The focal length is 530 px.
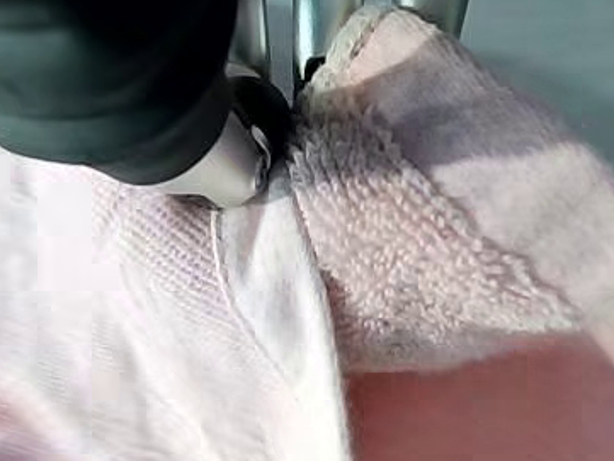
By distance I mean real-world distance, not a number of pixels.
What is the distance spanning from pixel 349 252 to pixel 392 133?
25 mm

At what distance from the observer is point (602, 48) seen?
25.4 centimetres

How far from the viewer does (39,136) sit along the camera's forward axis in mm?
65

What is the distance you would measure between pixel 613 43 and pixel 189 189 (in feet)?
0.80

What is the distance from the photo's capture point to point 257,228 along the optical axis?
0.322 ft

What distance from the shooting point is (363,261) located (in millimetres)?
97

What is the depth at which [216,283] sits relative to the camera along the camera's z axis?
97 mm

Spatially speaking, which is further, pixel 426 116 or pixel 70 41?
pixel 426 116

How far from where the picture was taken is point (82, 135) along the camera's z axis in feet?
0.21

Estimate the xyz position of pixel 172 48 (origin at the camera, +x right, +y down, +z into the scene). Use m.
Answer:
(-0.016, -0.021, 0.063)

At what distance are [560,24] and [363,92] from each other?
0.18m

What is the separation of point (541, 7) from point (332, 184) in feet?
0.62

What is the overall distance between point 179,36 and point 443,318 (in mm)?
69

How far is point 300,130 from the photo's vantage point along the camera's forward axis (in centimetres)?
10.6

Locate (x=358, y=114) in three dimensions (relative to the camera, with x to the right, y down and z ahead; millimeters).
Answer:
(10, -23, 106)

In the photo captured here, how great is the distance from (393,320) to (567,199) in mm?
43

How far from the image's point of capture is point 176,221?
0.10 m

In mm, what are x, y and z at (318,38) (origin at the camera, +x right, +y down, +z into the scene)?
(3, -43, 121)

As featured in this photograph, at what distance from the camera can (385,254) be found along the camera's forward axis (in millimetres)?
98

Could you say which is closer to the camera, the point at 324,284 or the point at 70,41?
the point at 70,41
